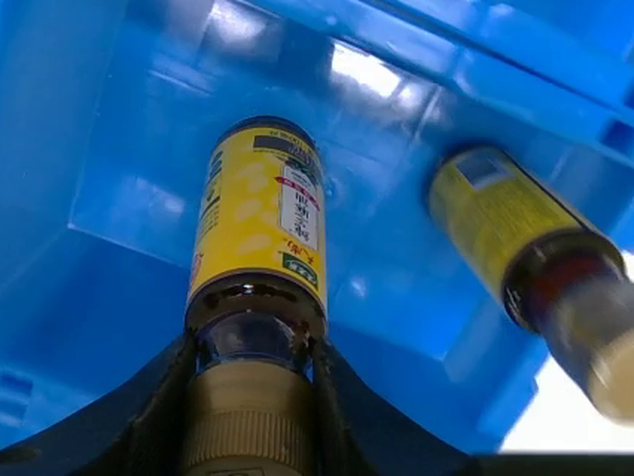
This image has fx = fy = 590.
Point x=599, y=165 appears at a camera distance of 25.0 centimetres.
The distance from the camera to point x=228, y=332 is 13.5 centimetres.
The distance from the camera to point x=250, y=40 minus the distance to point x=270, y=214 comes out to 8.4 centimetres.
From the lens, point x=168, y=319 is about 24.6 centimetres away.
The photo places point x=360, y=115 at a depth of 26.4 centimetres.
The depth of point x=200, y=27 is 24.6 centimetres.
